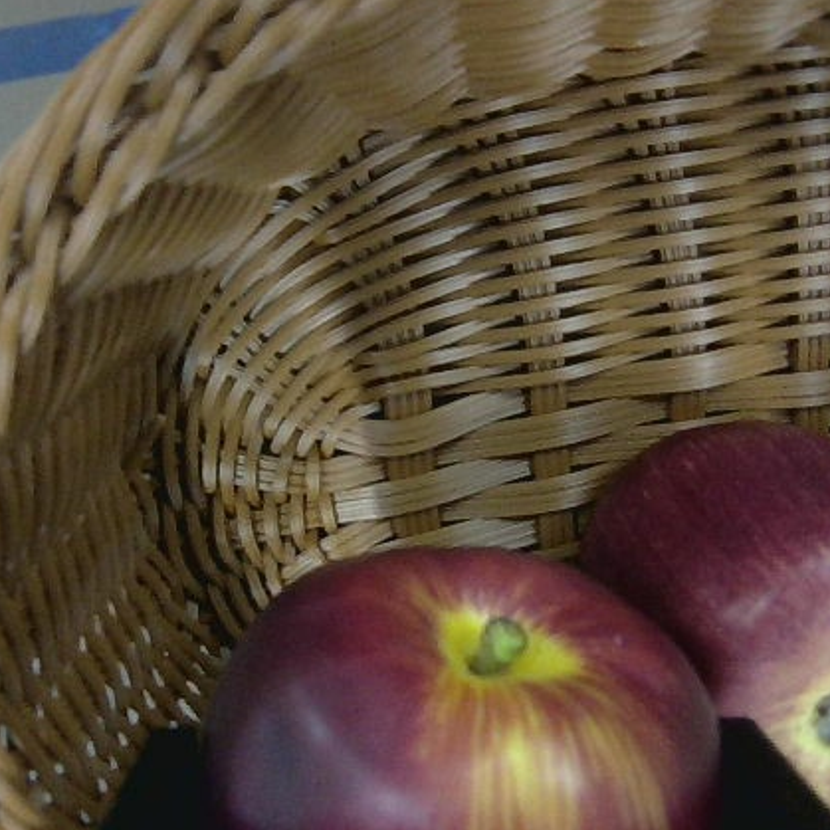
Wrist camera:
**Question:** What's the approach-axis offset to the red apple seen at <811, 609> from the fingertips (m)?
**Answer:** around 0.007 m

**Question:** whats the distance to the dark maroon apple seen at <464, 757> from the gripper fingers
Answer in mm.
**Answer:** around 47 mm

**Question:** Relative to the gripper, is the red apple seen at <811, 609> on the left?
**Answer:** nope

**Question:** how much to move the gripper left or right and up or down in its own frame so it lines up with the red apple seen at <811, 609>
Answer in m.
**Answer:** right by 0.066 m, up by 0.023 m

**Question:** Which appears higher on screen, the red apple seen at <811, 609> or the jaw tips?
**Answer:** the red apple seen at <811, 609>

